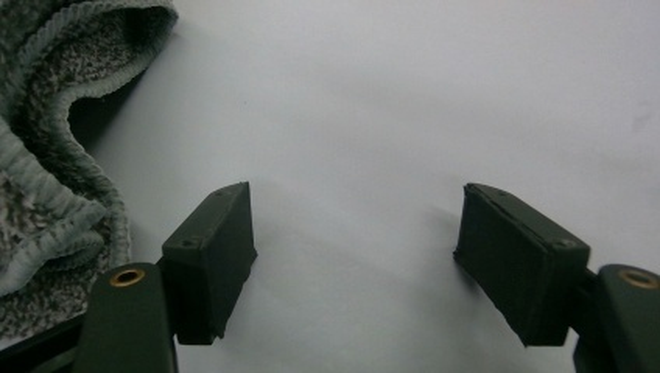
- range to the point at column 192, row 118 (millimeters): 169
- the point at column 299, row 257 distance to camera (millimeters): 140
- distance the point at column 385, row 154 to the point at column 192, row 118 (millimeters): 97
